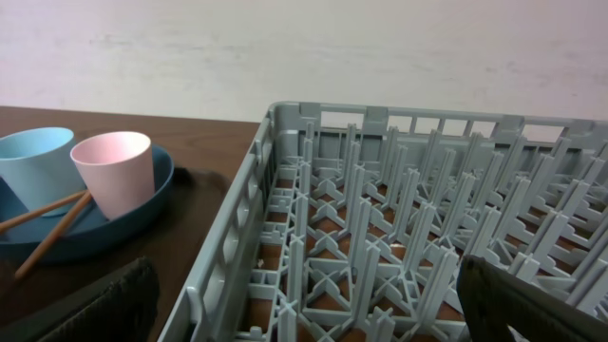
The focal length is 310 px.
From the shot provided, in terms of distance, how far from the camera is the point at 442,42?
50.1 centimetres

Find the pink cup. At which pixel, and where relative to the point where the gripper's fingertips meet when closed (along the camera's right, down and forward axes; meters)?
[115,171], offset (-0.179, -0.033, 0.201)

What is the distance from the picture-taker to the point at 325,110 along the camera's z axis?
420 millimetres

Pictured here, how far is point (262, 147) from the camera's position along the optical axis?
1.109 ft

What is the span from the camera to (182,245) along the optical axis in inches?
12.75

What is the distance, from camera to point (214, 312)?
193 millimetres

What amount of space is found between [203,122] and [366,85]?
0.318m

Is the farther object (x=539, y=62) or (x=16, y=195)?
(x=539, y=62)

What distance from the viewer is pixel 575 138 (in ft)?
1.302

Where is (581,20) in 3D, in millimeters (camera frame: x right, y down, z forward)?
(428, -228, 468)

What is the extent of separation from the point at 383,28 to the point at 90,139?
0.445m

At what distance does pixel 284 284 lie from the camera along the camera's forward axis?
0.277 meters

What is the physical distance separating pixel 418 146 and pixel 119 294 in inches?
15.29

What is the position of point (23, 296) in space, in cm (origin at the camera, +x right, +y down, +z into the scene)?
(-24.1, 11.0, 26.5)

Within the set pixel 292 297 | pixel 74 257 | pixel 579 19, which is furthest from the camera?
pixel 579 19

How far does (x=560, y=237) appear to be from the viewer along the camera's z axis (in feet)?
1.135

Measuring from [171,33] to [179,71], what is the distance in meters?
0.065
